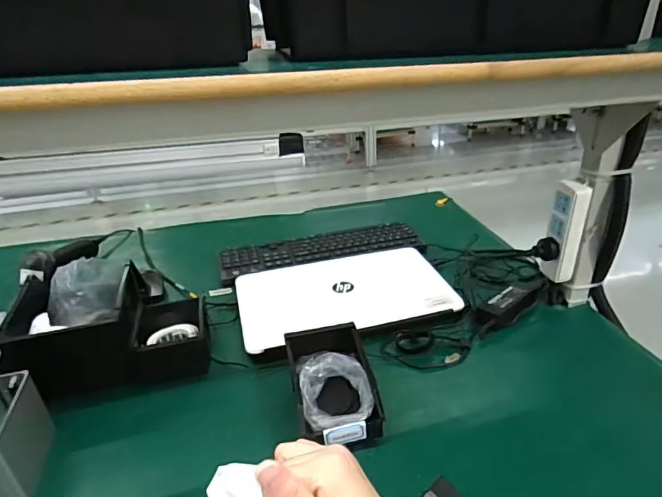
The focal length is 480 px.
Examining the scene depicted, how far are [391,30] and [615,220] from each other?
18.64 inches

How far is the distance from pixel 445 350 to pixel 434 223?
0.530 meters

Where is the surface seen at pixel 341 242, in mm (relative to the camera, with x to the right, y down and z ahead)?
(26, -11, 1042)

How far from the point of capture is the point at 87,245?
3.482 ft

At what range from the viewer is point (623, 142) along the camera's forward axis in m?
0.661

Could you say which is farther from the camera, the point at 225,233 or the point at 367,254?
the point at 225,233

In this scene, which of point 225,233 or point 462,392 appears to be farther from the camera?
point 225,233

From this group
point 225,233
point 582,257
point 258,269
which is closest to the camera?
point 582,257

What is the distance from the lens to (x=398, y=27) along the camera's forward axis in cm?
48.1

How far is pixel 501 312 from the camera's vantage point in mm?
746

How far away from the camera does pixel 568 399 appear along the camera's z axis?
1.935 feet

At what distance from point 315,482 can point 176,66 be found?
16.10 inches

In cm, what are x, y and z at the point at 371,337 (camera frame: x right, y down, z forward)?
(6.7, 14.5, 75.6)

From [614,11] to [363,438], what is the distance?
1.821 feet

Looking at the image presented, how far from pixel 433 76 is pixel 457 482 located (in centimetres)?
44.4

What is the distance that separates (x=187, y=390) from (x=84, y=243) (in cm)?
50.6

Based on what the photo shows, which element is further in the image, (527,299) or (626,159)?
(527,299)

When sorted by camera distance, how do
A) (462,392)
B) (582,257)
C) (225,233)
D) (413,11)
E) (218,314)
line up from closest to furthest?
(413,11), (462,392), (582,257), (218,314), (225,233)

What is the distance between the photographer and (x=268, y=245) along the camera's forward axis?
1.068 metres

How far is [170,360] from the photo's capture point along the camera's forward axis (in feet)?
2.391

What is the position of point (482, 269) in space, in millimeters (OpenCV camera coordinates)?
(306, 44, 929)

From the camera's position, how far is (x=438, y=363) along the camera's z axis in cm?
71.2

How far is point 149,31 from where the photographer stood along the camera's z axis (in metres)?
0.479
